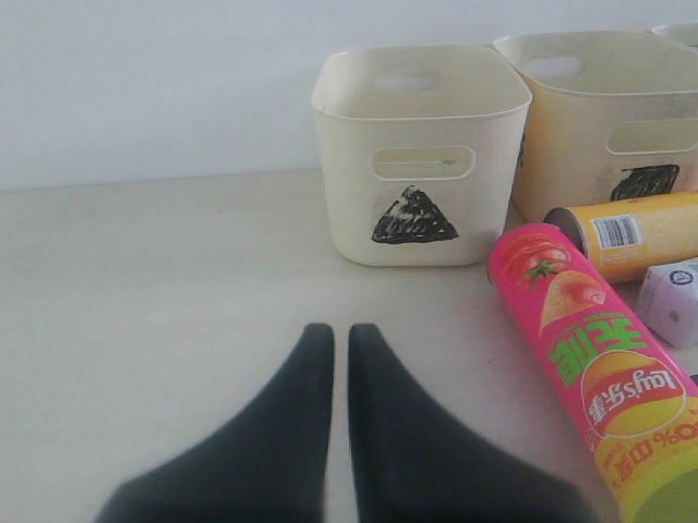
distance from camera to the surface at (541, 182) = 19.2 inches
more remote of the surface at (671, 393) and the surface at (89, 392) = The surface at (89, 392)
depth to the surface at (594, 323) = 12.5 inches
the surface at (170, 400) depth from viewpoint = 14.3 inches
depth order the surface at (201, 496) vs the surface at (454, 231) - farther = The surface at (454, 231)
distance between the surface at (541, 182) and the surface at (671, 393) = 10.0 inches
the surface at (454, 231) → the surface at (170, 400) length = 9.9 inches
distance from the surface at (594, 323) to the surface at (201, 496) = 12.2 inches
